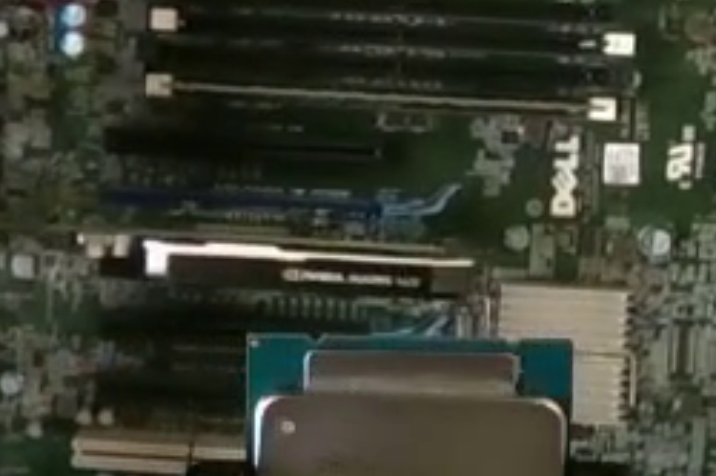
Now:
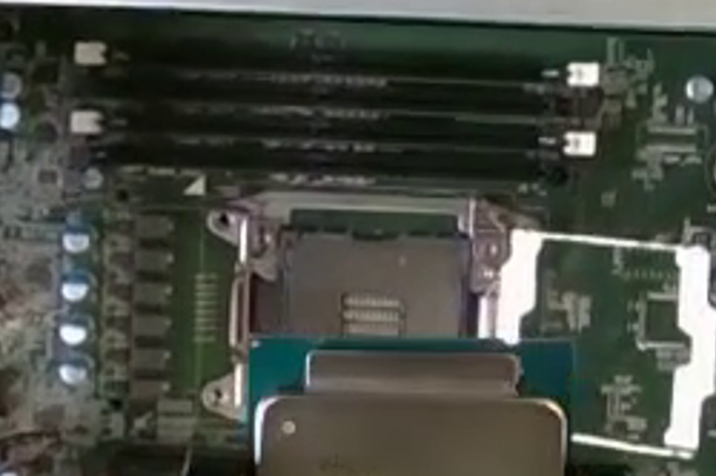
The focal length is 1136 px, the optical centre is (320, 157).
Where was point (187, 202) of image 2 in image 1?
out of view
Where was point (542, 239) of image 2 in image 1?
out of view
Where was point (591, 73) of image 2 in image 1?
out of view
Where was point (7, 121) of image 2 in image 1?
out of view
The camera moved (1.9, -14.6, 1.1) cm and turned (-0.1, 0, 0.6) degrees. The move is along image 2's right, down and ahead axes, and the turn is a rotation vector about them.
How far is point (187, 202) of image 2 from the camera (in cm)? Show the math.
Match in image 1: out of view, so can't triangulate
Estimated depth ≈ 35.5 cm
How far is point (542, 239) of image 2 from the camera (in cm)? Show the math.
Match in image 1: out of view, so can't triangulate
Estimated depth ≈ 34.4 cm
